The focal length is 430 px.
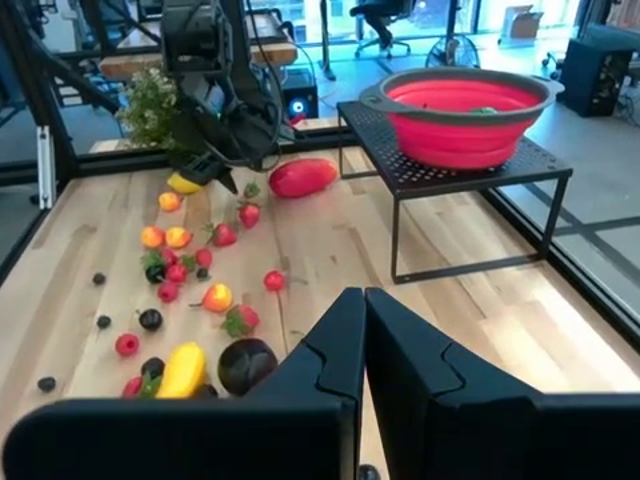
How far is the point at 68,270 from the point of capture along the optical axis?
603 millimetres

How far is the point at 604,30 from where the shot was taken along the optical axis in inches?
122.62

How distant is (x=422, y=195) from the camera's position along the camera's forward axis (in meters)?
0.47

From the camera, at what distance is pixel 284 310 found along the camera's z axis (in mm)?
518

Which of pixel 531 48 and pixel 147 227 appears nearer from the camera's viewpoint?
pixel 147 227

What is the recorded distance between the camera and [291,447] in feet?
0.12

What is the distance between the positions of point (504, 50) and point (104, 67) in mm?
3829

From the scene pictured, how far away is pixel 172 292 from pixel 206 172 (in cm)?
17.1

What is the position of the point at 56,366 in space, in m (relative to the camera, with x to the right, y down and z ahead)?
(-0.280, 0.134, 0.463)

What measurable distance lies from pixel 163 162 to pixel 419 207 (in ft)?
1.66

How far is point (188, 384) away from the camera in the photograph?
407 millimetres

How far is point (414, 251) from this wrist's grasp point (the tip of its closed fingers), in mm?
506

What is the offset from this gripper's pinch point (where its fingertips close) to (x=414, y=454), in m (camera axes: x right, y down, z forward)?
(0.002, 0.015, -0.042)

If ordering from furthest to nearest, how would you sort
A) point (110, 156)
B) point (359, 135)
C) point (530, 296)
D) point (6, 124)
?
point (6, 124) > point (110, 156) > point (359, 135) > point (530, 296)

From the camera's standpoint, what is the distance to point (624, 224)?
6.724ft

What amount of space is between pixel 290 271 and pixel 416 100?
282mm

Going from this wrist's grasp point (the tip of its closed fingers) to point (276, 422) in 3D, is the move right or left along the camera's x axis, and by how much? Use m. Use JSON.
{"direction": "left", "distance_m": 0.016}

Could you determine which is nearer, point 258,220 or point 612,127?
point 258,220

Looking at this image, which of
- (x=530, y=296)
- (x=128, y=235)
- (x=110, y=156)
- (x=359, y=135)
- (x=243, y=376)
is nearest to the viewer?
(x=243, y=376)

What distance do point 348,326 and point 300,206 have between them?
640 mm

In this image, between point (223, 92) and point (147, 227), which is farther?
point (147, 227)

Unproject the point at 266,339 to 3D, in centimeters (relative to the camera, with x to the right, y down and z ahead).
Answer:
(-6.0, 11.0, 48.1)

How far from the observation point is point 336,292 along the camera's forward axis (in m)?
0.54

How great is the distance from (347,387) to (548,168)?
20.40 inches

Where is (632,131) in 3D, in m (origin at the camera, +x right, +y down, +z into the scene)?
(2.164, -0.752, 2.929)

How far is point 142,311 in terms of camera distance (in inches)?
20.74

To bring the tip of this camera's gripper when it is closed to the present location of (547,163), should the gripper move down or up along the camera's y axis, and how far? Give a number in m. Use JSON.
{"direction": "up", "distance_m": 0.109}
